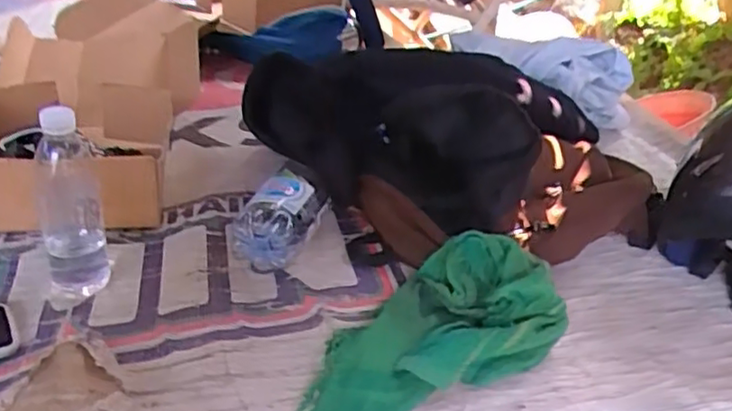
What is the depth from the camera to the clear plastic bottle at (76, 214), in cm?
69.1
